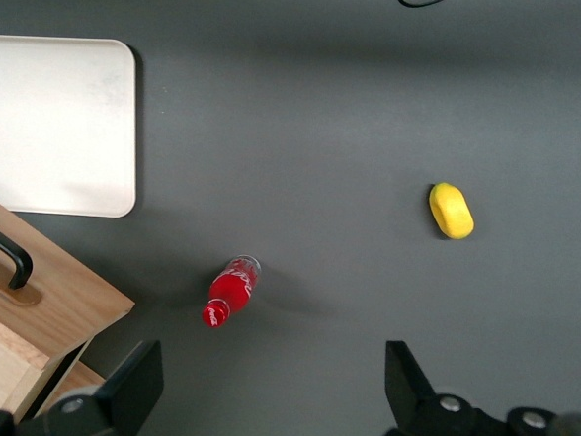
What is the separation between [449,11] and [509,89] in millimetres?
145

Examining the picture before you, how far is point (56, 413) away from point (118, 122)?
57.8cm

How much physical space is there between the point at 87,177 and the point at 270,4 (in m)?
0.39

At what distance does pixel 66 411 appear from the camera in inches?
3.79

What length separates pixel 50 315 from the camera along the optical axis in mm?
354

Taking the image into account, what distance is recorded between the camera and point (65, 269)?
16.76 inches

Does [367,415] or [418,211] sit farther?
[367,415]

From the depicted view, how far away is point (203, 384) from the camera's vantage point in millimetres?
650

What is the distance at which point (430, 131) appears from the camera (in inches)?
22.50

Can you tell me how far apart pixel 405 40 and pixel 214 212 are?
387mm

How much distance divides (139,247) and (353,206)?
35.1 centimetres

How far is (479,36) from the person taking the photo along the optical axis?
1.802 ft

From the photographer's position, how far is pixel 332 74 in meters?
0.57

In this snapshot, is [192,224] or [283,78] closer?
[283,78]

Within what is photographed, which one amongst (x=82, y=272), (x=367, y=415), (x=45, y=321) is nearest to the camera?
(x=45, y=321)

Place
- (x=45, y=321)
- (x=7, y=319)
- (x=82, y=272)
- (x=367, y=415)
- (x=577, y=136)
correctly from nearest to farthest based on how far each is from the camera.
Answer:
(x=7, y=319), (x=45, y=321), (x=82, y=272), (x=577, y=136), (x=367, y=415)

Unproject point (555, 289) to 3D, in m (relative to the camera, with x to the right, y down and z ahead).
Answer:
(0.420, 0.113, 0.594)

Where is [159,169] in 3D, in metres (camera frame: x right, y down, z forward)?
(-0.207, -0.076, 0.602)

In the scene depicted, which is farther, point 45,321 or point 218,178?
point 218,178

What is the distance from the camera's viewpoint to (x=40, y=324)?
336 millimetres

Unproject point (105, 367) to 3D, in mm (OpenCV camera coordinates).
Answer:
(-321, 259, 657)

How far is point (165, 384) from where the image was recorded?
2.147 ft

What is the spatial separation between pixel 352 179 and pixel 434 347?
0.31 m
